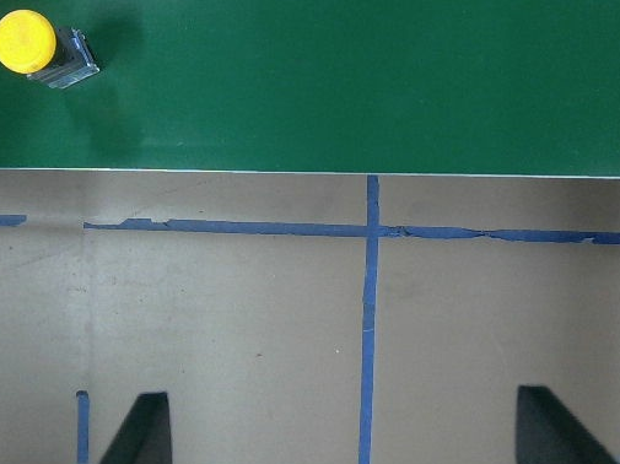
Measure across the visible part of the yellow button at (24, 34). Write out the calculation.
True size ≈ 3.8 cm
Endpoints: (24, 10), (24, 73)
Size in pixels = 73 - 10 = 63 px
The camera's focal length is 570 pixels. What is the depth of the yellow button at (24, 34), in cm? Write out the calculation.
Distance from the camera = focal length * true size / size in pixels = 570 * 3.8 / 63 = 34.4 cm
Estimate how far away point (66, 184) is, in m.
0.491
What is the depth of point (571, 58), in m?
0.395
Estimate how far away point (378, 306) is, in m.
0.479
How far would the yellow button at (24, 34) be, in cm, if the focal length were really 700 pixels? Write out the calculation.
Distance from the camera = focal length * true size / size in pixels = 700 * 3.8 / 63 = 42.2 cm
